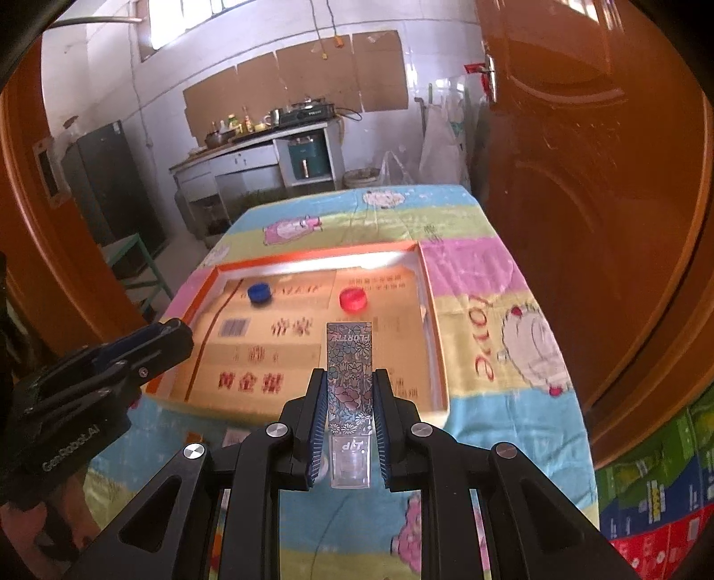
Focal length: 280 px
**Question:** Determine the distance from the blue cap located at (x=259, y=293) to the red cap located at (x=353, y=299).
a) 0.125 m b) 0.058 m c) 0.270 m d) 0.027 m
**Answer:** a

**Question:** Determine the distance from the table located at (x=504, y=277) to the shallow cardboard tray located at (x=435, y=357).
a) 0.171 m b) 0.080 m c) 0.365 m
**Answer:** a

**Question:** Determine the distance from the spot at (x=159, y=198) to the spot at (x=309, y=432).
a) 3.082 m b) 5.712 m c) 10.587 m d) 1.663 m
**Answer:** a

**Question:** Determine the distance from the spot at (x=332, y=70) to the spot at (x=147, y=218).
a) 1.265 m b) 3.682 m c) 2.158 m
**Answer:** c

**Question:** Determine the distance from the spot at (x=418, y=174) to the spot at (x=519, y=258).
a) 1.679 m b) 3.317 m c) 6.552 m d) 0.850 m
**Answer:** d

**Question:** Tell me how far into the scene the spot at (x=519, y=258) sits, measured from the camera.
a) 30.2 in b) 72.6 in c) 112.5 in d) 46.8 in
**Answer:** a

